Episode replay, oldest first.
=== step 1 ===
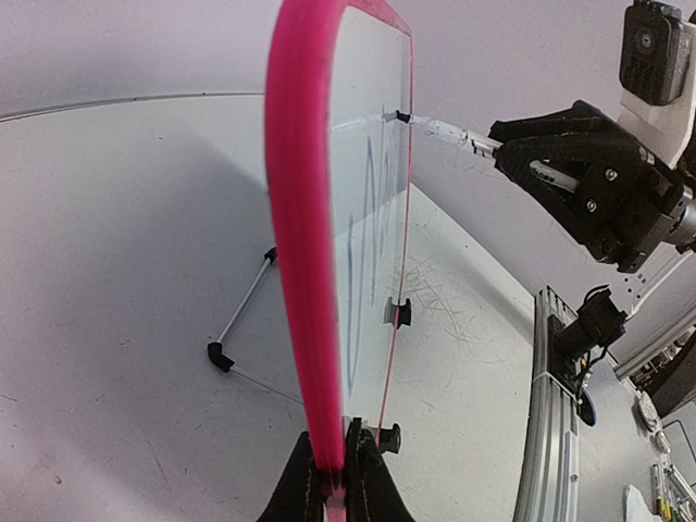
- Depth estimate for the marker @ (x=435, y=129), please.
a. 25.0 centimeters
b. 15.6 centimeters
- b
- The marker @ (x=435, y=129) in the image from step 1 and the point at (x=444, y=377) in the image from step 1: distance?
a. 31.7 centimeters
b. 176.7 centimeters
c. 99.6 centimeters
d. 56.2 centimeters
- a
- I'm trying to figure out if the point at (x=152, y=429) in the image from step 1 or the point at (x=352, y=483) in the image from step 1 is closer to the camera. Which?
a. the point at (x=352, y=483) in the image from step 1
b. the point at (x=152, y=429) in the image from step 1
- a
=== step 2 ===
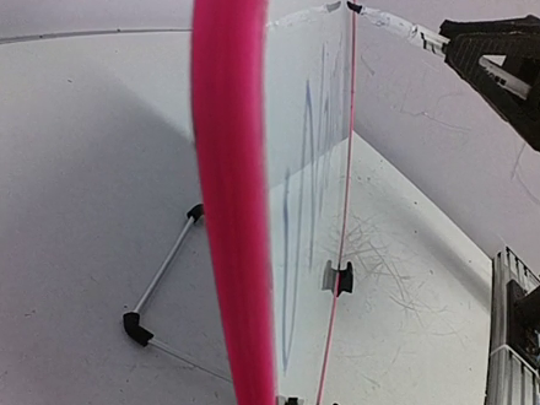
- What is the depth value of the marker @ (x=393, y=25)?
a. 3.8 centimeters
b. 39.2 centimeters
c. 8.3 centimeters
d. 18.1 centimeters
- d
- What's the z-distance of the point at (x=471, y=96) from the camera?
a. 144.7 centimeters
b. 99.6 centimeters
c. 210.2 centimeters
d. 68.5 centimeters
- d
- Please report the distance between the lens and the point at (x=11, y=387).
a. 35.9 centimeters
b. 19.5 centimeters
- b
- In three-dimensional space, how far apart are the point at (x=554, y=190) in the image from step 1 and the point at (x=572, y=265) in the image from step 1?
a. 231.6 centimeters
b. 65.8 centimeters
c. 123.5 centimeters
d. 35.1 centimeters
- b
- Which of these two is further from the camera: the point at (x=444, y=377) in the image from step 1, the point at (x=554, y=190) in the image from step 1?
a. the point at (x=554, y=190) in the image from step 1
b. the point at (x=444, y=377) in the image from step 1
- b
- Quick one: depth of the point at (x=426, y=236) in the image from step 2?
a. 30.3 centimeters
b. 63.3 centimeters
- b
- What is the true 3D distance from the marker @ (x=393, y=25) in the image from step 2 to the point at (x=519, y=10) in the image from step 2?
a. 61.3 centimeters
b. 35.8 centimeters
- a
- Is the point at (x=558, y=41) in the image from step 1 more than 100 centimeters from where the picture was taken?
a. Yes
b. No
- b
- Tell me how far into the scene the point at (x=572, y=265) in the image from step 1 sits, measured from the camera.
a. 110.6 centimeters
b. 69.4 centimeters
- b
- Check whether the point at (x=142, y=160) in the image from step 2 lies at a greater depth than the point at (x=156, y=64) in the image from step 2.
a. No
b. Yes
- a
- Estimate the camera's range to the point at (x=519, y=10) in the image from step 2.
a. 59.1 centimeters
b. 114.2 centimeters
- a
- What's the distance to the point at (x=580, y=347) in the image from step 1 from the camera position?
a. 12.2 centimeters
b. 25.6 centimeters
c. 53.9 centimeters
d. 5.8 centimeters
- c
